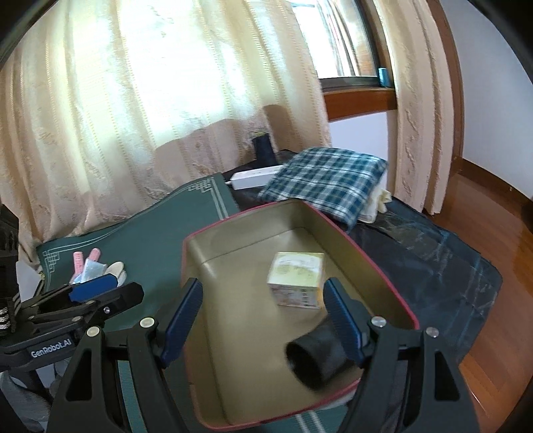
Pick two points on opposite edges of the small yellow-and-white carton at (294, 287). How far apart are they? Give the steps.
True span ≈ 6.1 cm
Endpoints: (294, 307), (296, 252)
Span in pixels = √((296 − 294)² + (307 − 252)²) = 55 px
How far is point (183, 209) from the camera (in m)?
0.490
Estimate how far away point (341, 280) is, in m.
0.228
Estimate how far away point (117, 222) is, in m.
0.559
